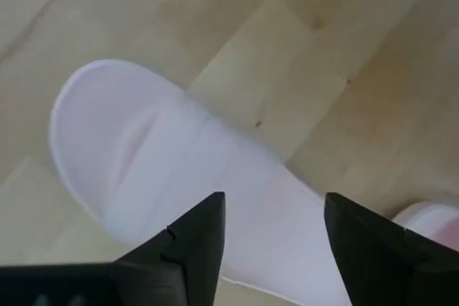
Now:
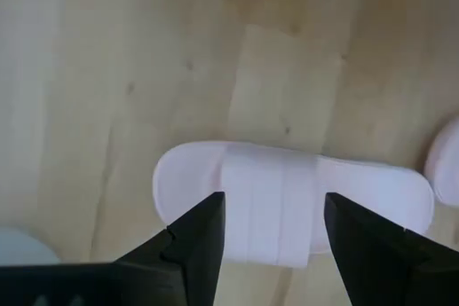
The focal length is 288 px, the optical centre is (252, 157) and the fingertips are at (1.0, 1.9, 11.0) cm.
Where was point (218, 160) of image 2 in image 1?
[160, 108]
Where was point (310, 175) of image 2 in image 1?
[266, 179]
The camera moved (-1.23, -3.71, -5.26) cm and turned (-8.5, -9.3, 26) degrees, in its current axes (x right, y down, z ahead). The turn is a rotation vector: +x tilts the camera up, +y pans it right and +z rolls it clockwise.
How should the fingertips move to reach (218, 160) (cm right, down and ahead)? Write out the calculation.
Same point in image 1: (160, 108)
Lens distortion: small
Corrected for the turn = (160, 108) rotated by (8.5, 9.3, -26) degrees = (185, 102)
Disparity in y = 102 − 160 = -58 px
Pixels from centre = 102 − 157 = -55 px
Depth = (focal length × move down − pixels from centre × move ahead) ÷ disparity = (288 × (-3.71) − (-55) × (-5.26)) ÷ (-58) = (-1068.48 − 289.3) ÷ (-58) = -1357.78 ÷ (-58) = 23.4 cm
Right of the camera = (x − centre x) × depth ÷ focal length = (218 − 252) × 23.4 ÷ 288 = -2.8 cm
Down from the camera = (y − centre y) × depth ÷ focal length = (160 − 157) × 23.4 ÷ 288 = 0.2 cm
From the fingertips = (right, down, depth) − fingertips = (-2.8, 0.2, 23.4) − (1.0, 1.9, 11.0) = (-3.8, -1.7, 12.4) cm
Would the fingertips close on that exact spot? no
